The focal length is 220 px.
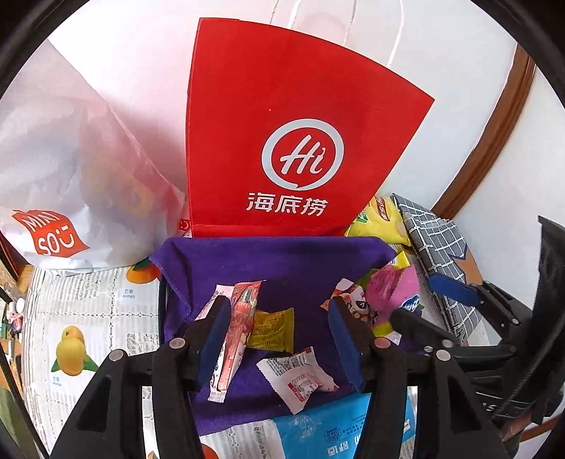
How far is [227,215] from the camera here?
0.250m

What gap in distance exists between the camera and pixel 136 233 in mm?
201

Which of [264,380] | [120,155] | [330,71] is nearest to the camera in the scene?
[330,71]

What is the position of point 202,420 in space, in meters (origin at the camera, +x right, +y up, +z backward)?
(-0.070, -0.165, -0.125)

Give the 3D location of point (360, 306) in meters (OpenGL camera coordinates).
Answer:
(0.086, -0.083, -0.218)

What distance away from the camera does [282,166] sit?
21.3 centimetres

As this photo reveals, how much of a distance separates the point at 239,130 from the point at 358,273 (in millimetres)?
267

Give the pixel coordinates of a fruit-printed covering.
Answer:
[87,318]

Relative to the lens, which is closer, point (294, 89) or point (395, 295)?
point (294, 89)

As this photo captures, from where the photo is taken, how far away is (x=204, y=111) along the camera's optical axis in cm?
14.9

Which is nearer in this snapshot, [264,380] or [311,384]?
[311,384]

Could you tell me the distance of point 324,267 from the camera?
0.316 m

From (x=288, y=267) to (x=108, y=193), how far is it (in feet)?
0.786

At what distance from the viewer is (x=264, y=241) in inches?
11.04

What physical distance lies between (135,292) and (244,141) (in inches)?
8.44

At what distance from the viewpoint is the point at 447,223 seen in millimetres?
497

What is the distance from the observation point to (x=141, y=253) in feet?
0.735

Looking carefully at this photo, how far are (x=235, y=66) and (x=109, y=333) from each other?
0.293 metres
